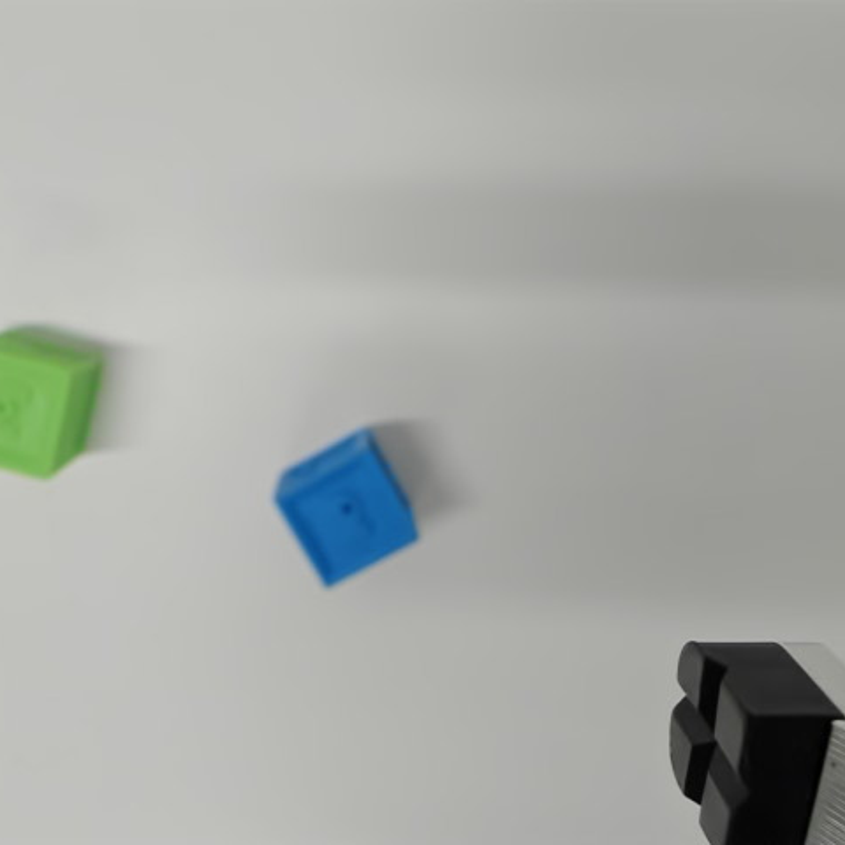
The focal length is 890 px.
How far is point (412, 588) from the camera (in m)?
0.485
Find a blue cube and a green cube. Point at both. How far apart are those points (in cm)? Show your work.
Blue cube: pixel (347, 506), depth ~ 42.8 cm
Green cube: pixel (16, 404), depth ~ 42.5 cm
Offset across the image ~ 16.5 cm
Depth offset = 42.8 - 42.5 = 0.3 cm
Distance = sqrt(offset across the image**2 + depth offset**2) = sqrt(16.5**2 + 0.3**2) = 16.5 cm
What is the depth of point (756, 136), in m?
0.440
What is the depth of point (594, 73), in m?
0.437
